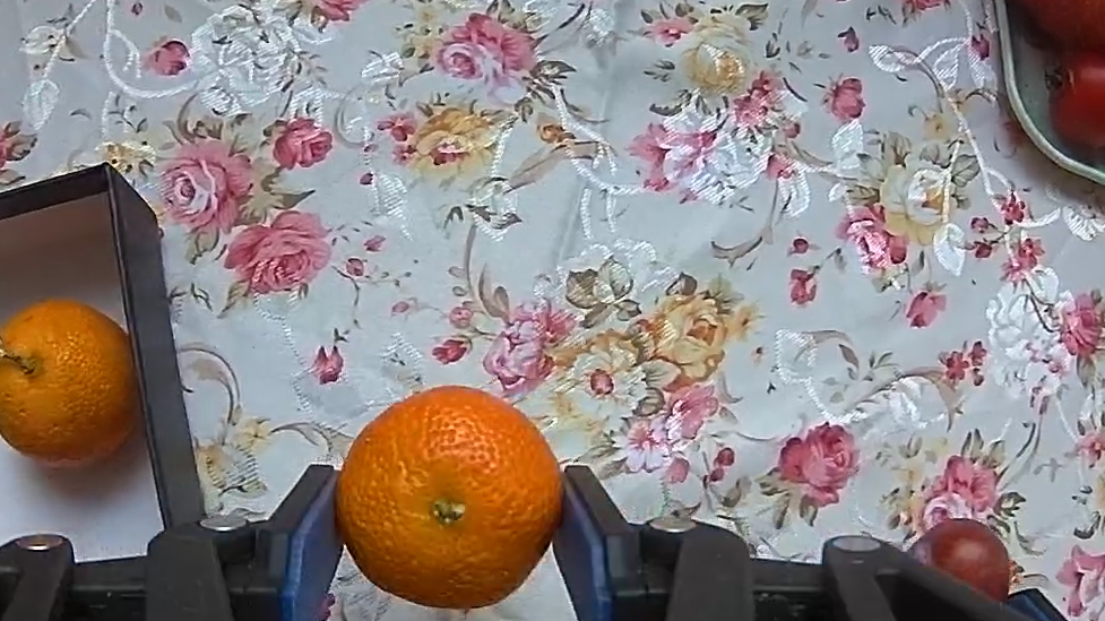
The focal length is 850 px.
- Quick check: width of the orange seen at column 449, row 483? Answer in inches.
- 1.5 in
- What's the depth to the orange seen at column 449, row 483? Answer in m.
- 0.132 m
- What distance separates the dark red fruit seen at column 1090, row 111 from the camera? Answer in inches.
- 9.0 in
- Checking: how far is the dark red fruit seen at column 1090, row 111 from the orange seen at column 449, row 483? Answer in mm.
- 258 mm
